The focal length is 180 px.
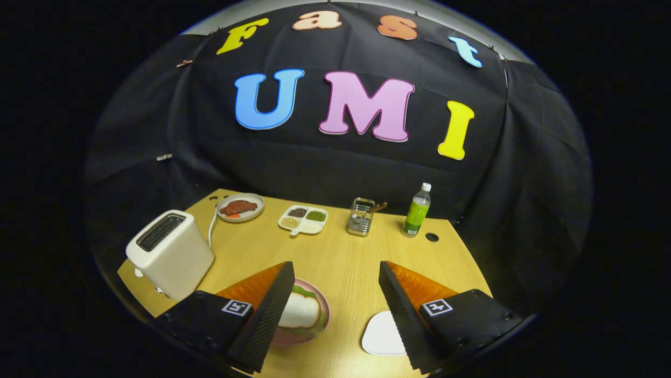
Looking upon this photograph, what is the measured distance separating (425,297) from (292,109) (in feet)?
2.348

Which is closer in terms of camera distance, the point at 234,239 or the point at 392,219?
the point at 234,239

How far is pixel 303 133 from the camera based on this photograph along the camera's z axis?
0.649m

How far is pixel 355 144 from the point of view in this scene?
0.652 meters

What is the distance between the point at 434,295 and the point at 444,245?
55.6 centimetres

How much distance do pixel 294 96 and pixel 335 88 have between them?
0.159 meters

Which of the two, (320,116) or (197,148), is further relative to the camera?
(197,148)

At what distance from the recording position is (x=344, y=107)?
587mm

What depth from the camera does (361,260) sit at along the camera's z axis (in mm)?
444

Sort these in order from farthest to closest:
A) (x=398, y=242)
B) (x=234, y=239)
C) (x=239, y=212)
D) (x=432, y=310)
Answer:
1. (x=239, y=212)
2. (x=398, y=242)
3. (x=234, y=239)
4. (x=432, y=310)

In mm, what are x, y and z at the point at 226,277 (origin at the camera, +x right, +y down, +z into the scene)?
(-272, 246, 321)

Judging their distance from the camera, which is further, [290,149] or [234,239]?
[290,149]

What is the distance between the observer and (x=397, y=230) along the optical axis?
58.5 cm

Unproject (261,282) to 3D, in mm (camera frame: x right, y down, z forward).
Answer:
(-53, 74, 100)

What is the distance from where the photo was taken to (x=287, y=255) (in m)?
0.437

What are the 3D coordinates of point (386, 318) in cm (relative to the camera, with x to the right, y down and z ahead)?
(10.3, 30.8, 25.8)

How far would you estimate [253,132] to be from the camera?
0.660 metres

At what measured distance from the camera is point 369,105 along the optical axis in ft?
1.890

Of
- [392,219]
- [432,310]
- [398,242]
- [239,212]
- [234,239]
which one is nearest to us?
[432,310]

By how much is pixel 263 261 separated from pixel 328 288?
0.624ft

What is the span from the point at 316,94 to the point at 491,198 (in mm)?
974

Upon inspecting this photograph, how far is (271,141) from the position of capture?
26.47 inches

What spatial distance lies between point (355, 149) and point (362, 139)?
52mm
